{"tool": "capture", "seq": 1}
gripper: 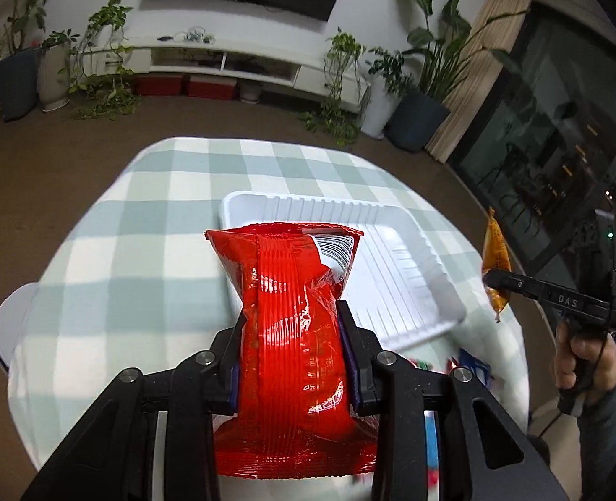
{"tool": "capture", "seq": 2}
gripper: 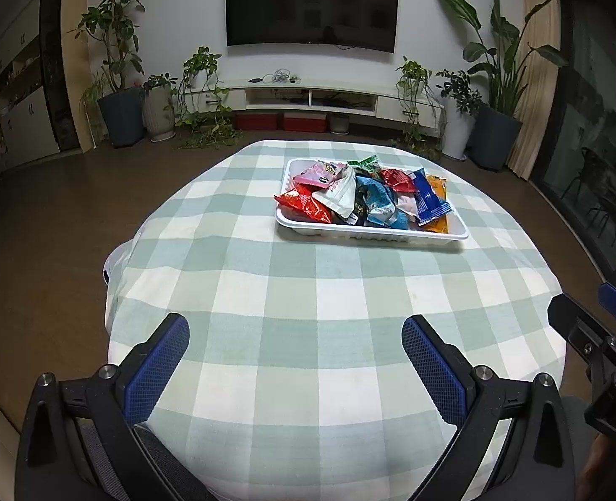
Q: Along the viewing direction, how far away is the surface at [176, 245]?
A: 0.31 meters
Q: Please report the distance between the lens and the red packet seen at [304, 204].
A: 0.33 meters
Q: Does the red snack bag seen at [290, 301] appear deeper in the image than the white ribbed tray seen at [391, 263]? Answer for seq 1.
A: no
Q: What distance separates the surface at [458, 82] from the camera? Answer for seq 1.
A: 1.60 meters
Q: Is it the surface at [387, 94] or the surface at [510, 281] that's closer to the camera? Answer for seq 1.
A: the surface at [510, 281]
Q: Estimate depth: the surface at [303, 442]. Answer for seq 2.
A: 0.16 meters
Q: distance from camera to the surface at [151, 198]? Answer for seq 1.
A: 0.26 meters
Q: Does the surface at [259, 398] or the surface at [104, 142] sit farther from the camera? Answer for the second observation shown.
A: the surface at [104, 142]
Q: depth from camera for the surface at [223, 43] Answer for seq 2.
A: 1.54 meters
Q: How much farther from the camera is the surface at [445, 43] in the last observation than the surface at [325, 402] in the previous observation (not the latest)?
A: 1.35 meters
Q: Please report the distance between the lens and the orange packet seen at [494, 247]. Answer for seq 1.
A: 0.21 meters
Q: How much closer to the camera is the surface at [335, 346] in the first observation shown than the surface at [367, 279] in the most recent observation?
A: 0.21 meters
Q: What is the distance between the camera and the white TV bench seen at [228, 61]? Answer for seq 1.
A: 1.37 meters
